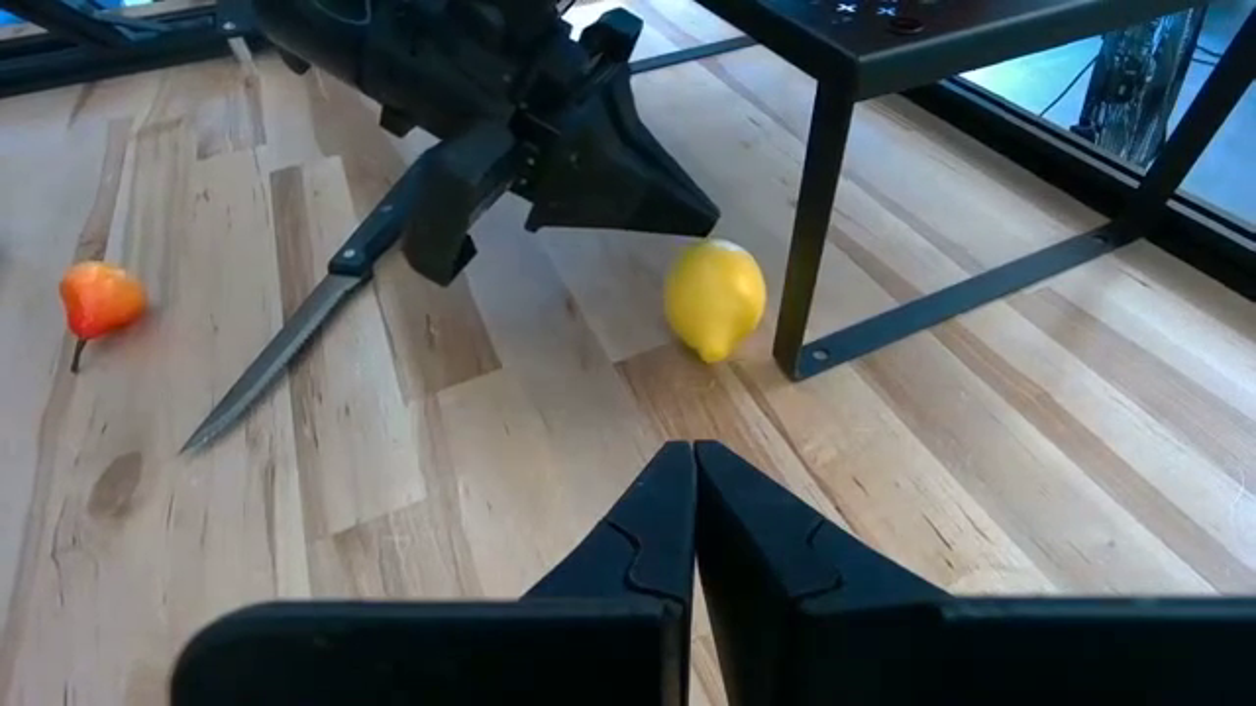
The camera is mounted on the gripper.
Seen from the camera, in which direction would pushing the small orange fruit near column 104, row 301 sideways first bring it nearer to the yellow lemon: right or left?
right
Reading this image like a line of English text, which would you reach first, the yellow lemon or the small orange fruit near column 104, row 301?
the small orange fruit
